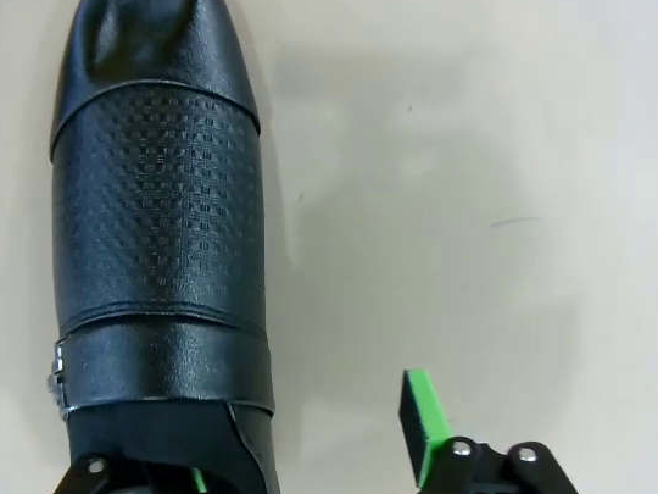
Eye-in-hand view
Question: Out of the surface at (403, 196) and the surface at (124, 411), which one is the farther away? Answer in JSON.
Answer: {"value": "surface at (403, 196)"}

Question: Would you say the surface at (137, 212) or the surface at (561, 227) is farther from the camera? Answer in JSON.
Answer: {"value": "surface at (561, 227)"}

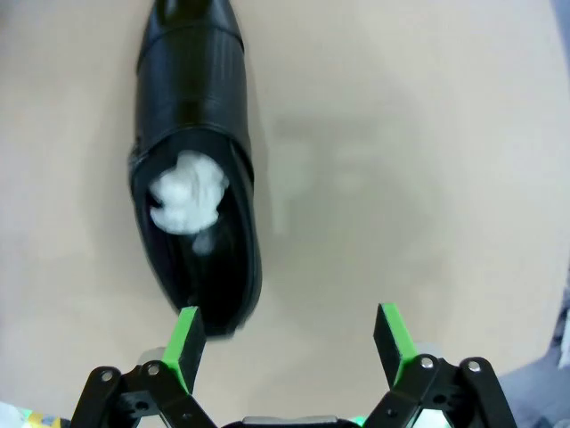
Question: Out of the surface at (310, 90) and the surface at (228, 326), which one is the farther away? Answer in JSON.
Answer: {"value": "surface at (310, 90)"}

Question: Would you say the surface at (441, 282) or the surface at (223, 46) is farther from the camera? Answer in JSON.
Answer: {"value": "surface at (441, 282)"}

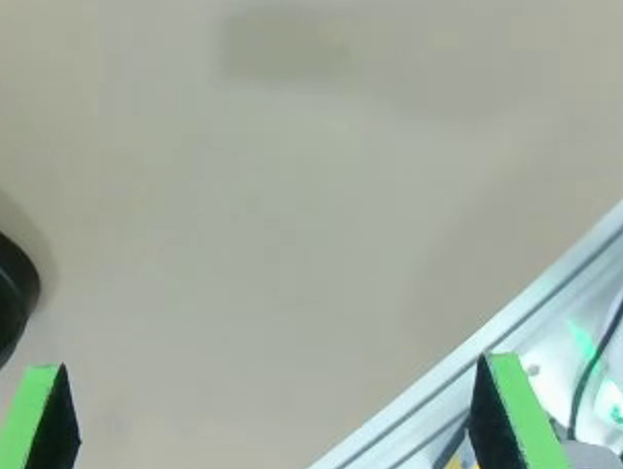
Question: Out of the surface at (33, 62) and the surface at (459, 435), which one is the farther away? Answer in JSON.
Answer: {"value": "surface at (459, 435)"}

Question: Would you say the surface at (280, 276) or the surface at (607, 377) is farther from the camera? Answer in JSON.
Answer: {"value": "surface at (607, 377)"}

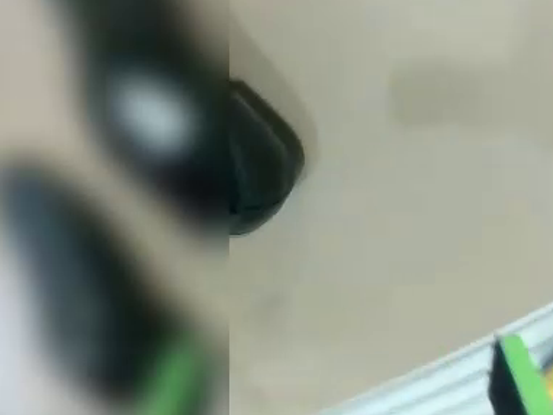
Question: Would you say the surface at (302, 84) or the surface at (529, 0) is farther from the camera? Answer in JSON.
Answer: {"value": "surface at (302, 84)"}

